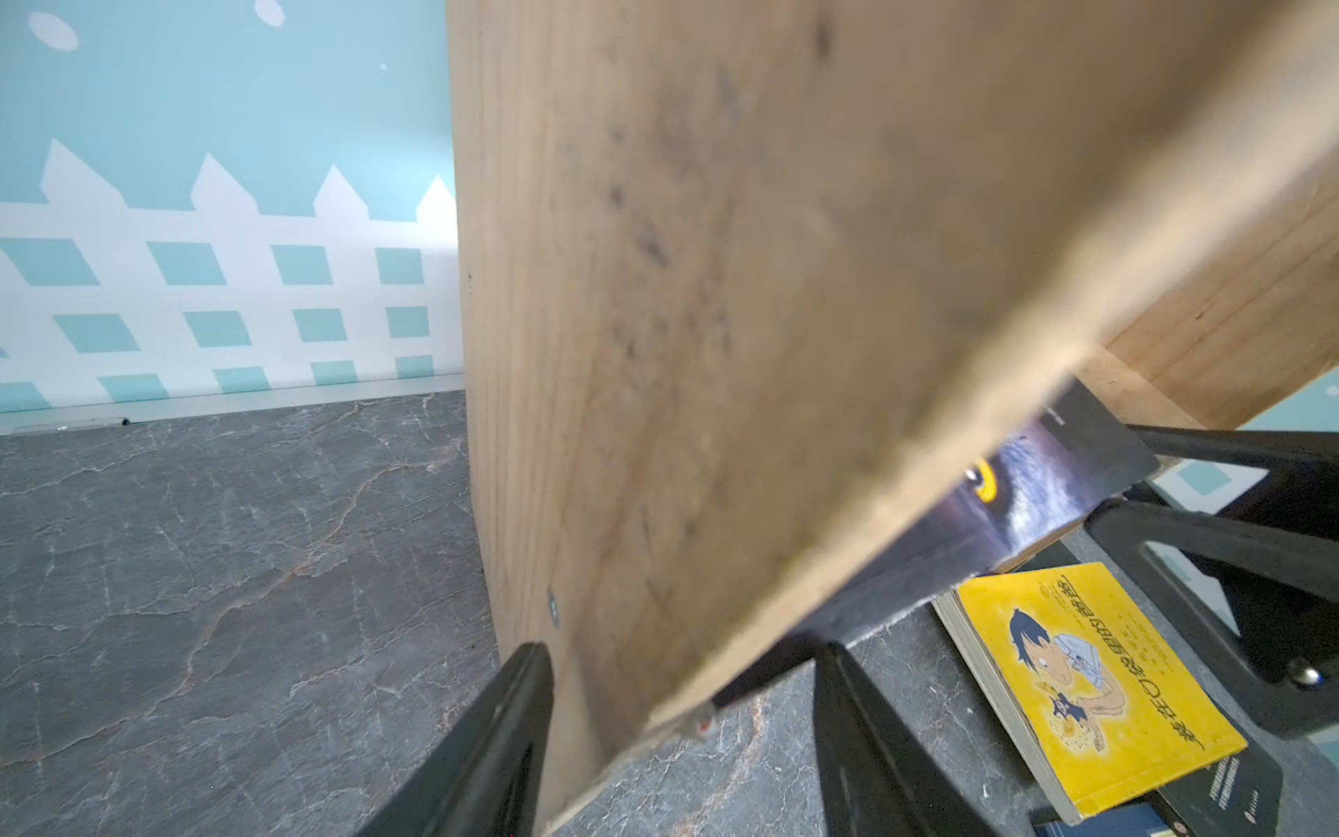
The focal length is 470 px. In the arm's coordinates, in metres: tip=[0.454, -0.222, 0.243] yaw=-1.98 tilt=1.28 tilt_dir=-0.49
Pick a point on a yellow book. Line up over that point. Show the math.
Yellow book: at (1113, 722)
Where the gripper would land: (557, 830)
Error right in the image: about 0.390 m
Error up in the image: about 0.060 m
Image right, in the arm's axes = (cos(yaw), sin(yaw)) = (cos(-1.98), sin(-1.98)) = (-0.398, -0.917)
Image up, in the arm's axes = (-sin(yaw), cos(yaw)) = (0.917, -0.398)
Move = error right * image right + error up * image up = 0.390 * (-0.398, -0.917) + 0.060 * (0.917, -0.398) = (-0.100, -0.382) m
Goal = tip + move = (0.454, -0.222) + (-0.100, -0.382) = (0.354, -0.604) m
Distance to move = sqrt((-0.100)^2 + (-0.382)^2) = 0.395 m
Lined up before the move (within 0.02 m)? 0.395 >= 0.02, so no
